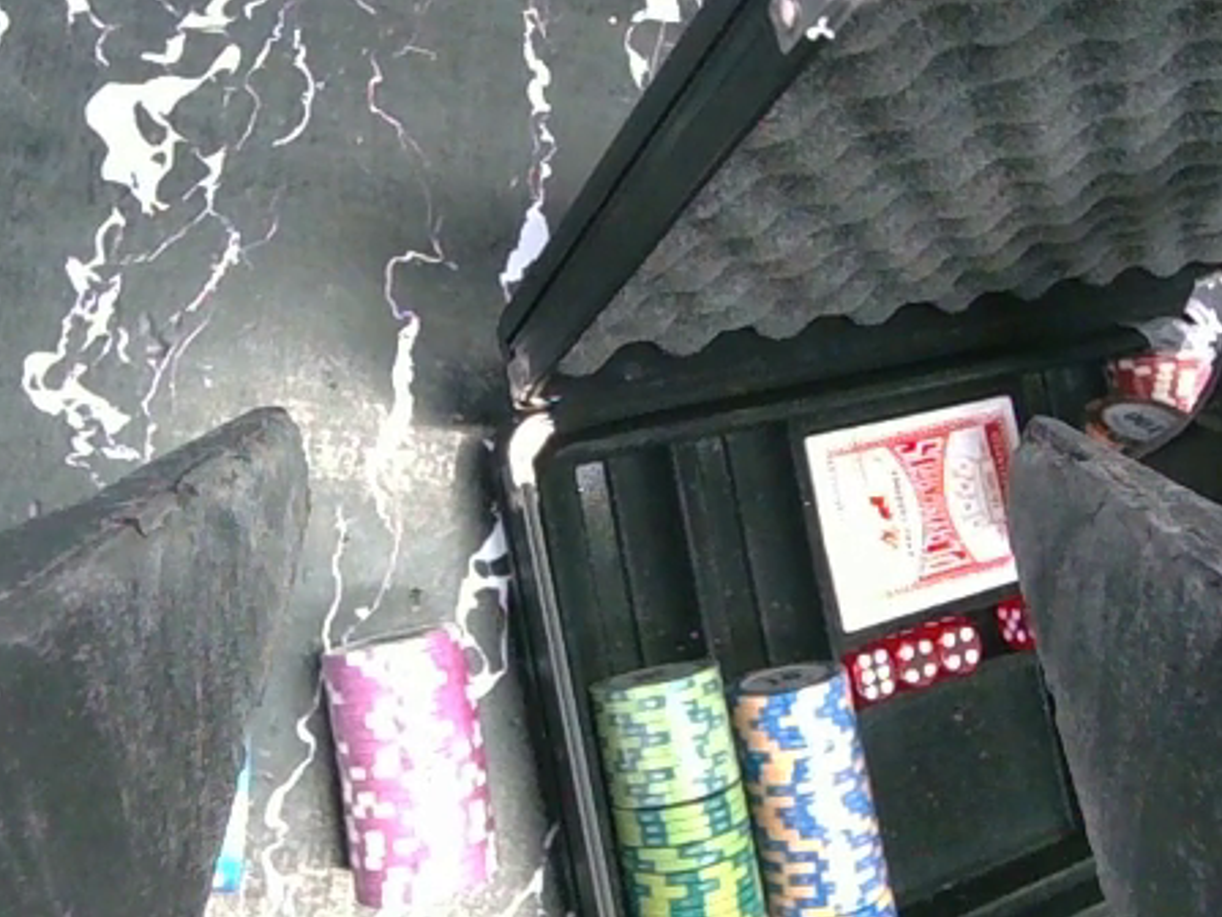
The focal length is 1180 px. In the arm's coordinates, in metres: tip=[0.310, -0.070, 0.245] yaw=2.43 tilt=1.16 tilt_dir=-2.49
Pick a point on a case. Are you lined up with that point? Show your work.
Case: at (1018, 85)
Spot straight below the gripper: (333, 522)
Error right in the picture ≈ 0.112 m
Error up in the picture ≈ 0.091 m
Picture right, in the arm's axes = (cos(yaw), sin(yaw)) = (cos(2.43), sin(2.43)) = (-0.757, 0.653)
Picture up, in the arm's axes = (-sin(yaw), cos(yaw)) = (-0.653, -0.757)
Move = error right × picture right + error up × picture up = 0.112 × (-0.757, 0.653) + 0.091 × (-0.653, -0.757) = (-0.144, 0.004) m
New position = tip + move = (0.310, -0.070) + (-0.144, 0.004) = (0.166, -0.066) m
Distance to move = √((-0.144)² + 0.004²) = 0.144 m
Lined up (within 0.02 m)? 0.144 ≥ 0.02, so no
